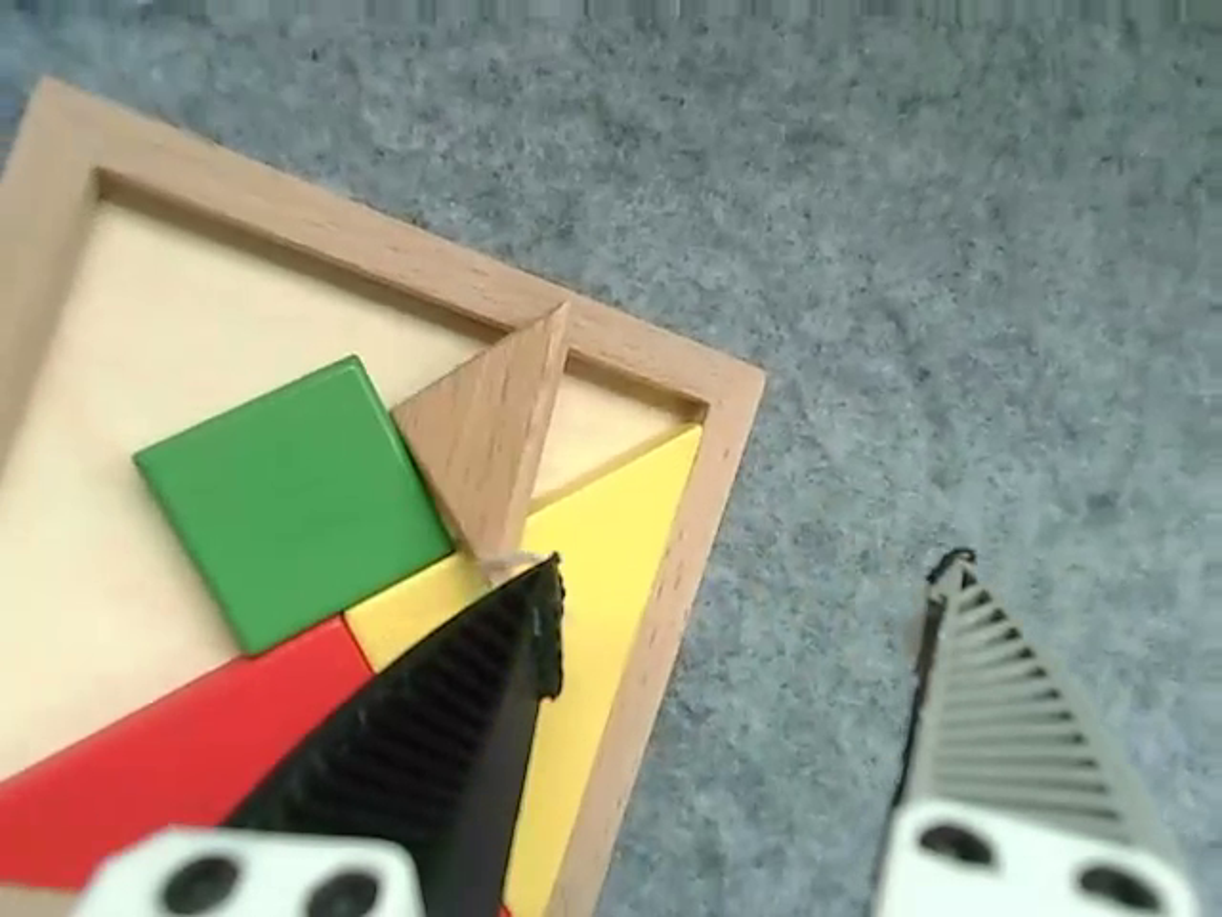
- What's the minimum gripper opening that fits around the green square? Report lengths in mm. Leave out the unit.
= 35
